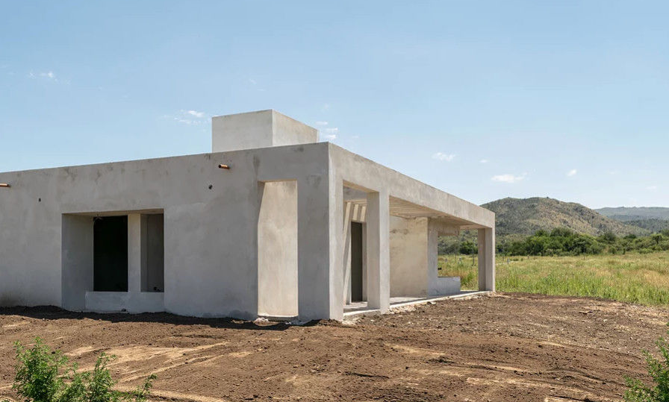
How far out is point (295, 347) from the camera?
30.2 ft

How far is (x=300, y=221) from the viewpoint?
1201 cm

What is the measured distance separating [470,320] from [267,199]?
5429 millimetres

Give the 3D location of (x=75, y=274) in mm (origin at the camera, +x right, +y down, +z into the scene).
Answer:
(-6724, 1926, 15464)

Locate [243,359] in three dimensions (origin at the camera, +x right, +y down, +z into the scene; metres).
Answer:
(-1.33, 2.33, 8.65)

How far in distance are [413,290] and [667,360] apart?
58.9ft

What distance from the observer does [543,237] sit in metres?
65.0

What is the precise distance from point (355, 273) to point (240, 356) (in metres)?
11.4

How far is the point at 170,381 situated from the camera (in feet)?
24.9

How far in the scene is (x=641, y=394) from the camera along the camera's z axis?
456 centimetres

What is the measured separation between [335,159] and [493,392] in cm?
655

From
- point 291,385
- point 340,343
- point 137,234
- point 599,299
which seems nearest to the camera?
point 291,385

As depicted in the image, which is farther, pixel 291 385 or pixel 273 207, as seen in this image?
pixel 273 207

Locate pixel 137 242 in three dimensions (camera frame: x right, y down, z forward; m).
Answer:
(-4.96, 1.06, 14.93)

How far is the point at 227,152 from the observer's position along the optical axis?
42.1ft

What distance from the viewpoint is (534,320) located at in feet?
45.2

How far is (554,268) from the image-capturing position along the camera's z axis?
3866 centimetres

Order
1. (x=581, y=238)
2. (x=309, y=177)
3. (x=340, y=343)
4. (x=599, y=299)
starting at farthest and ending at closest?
1. (x=581, y=238)
2. (x=599, y=299)
3. (x=309, y=177)
4. (x=340, y=343)

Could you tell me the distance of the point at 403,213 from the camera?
68.6 ft

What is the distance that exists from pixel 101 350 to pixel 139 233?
18.2 feet

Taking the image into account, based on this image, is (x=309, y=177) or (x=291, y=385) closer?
(x=291, y=385)

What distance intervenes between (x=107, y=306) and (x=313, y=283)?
6318 mm

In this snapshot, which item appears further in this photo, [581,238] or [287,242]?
[581,238]
